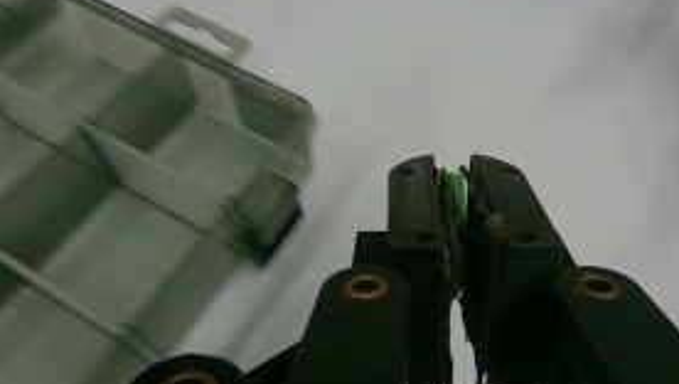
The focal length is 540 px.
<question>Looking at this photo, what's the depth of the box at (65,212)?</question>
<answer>20.9 cm</answer>
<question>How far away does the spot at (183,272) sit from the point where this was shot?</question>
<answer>17.1 cm</answer>
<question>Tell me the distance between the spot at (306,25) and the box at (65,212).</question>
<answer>14.1 cm</answer>
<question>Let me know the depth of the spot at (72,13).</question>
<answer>24.3 cm</answer>
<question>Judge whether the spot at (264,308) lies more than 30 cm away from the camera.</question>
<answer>No</answer>
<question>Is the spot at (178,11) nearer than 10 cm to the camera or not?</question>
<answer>No</answer>
